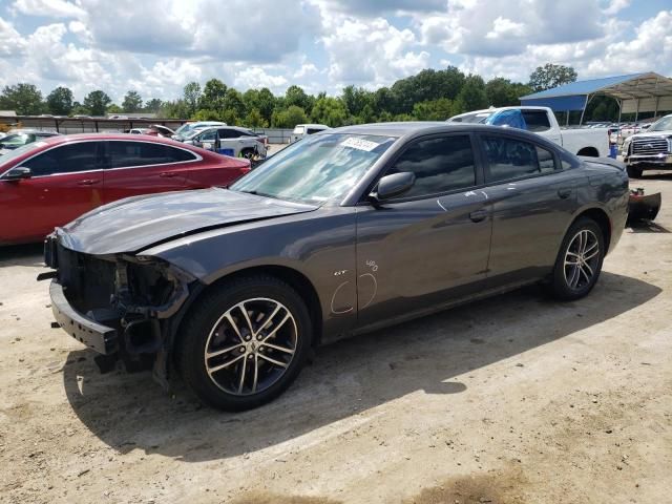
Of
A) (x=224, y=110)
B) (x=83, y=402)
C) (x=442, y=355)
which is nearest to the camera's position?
(x=83, y=402)

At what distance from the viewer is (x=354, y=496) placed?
8.23 feet

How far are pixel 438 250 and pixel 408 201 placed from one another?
418mm

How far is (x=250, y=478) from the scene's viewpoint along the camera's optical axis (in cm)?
264

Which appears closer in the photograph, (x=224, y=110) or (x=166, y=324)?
(x=166, y=324)

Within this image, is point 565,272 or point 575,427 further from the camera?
point 565,272

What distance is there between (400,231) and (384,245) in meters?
0.16

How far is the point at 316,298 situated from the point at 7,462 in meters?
1.84

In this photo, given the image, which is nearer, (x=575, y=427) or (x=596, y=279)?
(x=575, y=427)

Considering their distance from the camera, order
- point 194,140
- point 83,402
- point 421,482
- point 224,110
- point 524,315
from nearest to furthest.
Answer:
point 421,482 → point 83,402 → point 524,315 → point 194,140 → point 224,110

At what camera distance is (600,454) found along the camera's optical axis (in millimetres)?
2805

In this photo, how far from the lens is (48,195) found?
6840 millimetres

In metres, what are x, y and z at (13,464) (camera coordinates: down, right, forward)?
(1.07, -1.62, 2.76)

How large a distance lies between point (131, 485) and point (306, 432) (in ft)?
2.99

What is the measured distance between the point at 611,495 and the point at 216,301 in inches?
83.8

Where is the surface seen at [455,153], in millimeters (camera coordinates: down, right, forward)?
(-746, 906, 4188)

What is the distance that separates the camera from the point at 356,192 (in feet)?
11.8

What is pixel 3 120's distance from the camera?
4241cm

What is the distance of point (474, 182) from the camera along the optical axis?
4.22 m

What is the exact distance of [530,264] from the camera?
4613 millimetres

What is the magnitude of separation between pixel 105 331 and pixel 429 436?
180 centimetres

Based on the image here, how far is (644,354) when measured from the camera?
13.0 ft

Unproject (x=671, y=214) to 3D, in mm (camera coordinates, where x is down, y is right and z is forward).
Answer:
(-628, 5651, 9281)
